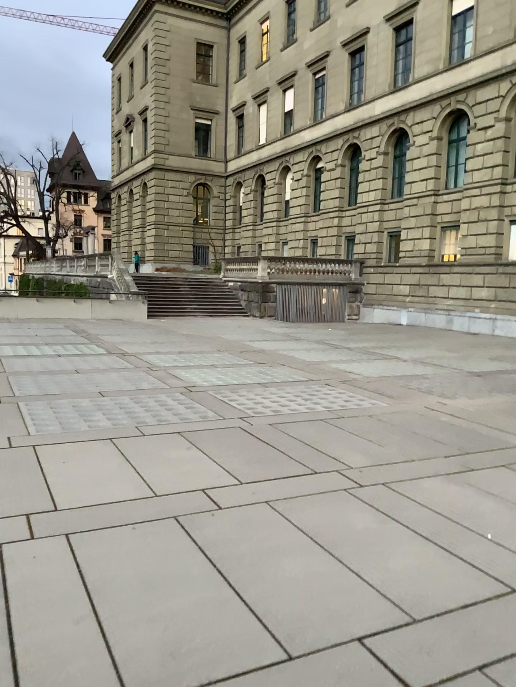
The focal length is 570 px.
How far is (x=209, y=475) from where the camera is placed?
16.0 feet

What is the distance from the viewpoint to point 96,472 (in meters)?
4.72

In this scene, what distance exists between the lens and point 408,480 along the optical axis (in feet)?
16.4

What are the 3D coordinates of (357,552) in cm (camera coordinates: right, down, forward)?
(64, 139, 364)

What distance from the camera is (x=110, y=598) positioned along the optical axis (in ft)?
9.86

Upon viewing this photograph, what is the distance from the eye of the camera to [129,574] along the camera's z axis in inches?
128

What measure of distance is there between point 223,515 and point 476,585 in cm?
172

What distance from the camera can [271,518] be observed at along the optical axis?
13.5 ft

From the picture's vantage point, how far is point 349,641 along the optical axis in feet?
8.96

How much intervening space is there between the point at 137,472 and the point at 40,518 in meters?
1.01

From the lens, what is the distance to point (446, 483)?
4.96 m

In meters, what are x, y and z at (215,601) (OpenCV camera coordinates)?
(-0.22, 1.41, 3.02)

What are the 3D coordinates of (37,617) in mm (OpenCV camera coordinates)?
(-1074, 1379, 2793)

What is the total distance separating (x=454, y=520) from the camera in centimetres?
420
